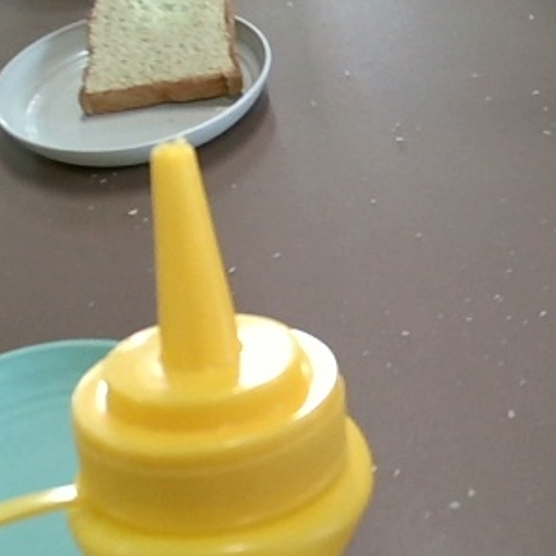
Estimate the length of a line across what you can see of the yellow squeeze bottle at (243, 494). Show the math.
Real size ≈ 3.5 cm
Edges: (76, 439), (351, 530)
Size in pixels = √((351 - 76)² + (530 - 439)²) = 290 px
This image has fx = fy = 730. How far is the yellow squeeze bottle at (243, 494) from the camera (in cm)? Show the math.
Distance = focal length × real size / size in pixels = 730 × 3.5 / 290 = 8.8 cm
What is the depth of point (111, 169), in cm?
48.0
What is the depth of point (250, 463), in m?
0.081
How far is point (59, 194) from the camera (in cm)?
46.7
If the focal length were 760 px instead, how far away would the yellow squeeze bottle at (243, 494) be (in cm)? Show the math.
Distance = focal length × real size / size in pixels = 760 × 3.5 / 290 = 9.2 cm
